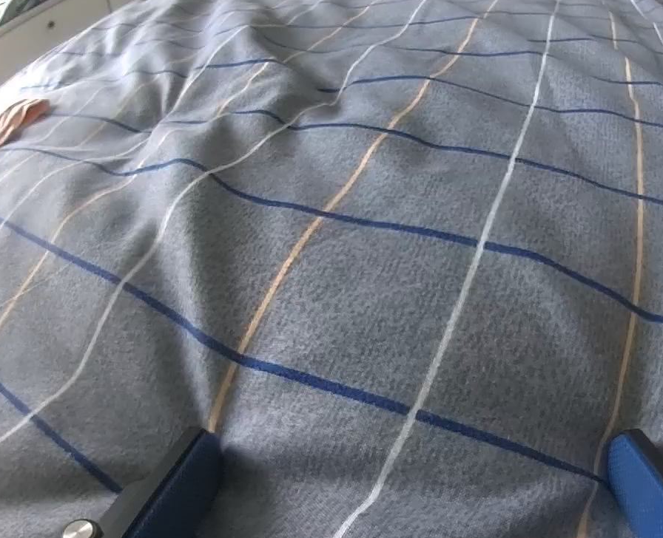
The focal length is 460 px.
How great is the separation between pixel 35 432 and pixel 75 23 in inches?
78.95

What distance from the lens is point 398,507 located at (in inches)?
3.04

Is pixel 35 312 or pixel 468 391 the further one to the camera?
pixel 35 312

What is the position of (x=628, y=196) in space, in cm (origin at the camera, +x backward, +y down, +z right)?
(-12.9, -2.6, 9.8)

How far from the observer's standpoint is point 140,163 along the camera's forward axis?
18.8cm

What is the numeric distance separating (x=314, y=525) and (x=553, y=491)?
47 mm

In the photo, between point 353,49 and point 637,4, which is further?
point 637,4

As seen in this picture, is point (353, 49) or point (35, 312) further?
point (353, 49)

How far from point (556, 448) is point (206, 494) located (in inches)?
2.92

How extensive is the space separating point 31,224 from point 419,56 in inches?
8.20

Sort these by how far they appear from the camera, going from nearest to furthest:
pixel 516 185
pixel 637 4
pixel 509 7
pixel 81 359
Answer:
pixel 81 359
pixel 516 185
pixel 509 7
pixel 637 4

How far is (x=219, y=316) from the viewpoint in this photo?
0.119 m

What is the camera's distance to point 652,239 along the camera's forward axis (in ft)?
0.375

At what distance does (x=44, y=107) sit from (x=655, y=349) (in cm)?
40.1

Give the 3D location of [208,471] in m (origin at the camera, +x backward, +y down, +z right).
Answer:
(-0.089, 0.042, -0.028)

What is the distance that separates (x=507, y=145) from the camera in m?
0.158

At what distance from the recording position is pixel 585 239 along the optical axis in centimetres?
11.8

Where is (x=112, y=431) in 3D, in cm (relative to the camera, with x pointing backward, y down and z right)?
(-10.0, 3.9, -5.7)

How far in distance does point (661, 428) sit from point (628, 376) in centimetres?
1.5

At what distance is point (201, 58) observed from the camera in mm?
275

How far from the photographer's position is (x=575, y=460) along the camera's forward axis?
0.253 feet

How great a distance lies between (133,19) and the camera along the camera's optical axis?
0.415m

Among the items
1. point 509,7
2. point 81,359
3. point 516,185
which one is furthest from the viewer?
point 509,7
